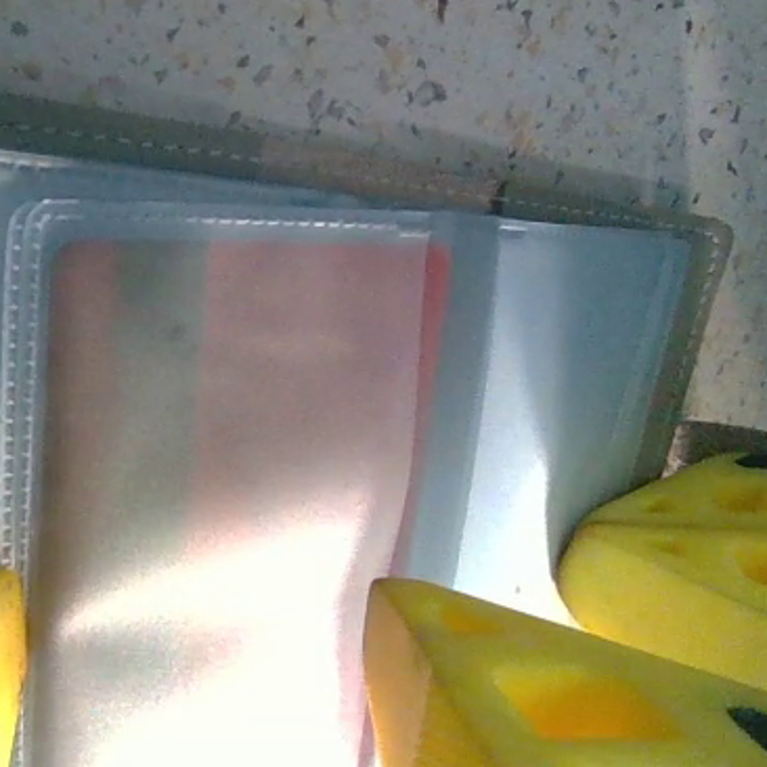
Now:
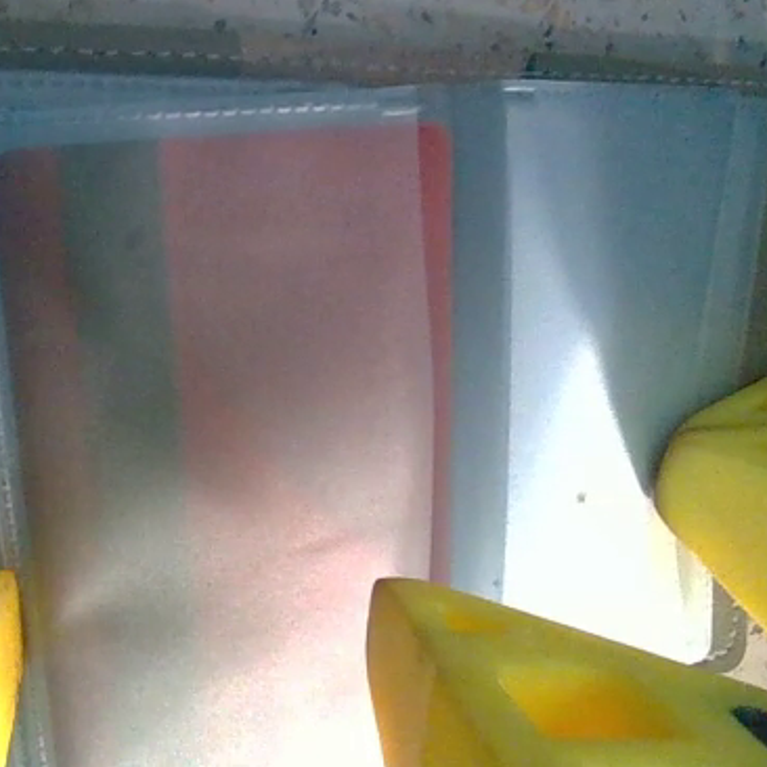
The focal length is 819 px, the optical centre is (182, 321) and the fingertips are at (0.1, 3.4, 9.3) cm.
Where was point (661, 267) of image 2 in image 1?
[592, 382]
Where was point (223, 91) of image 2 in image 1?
[252, 195]
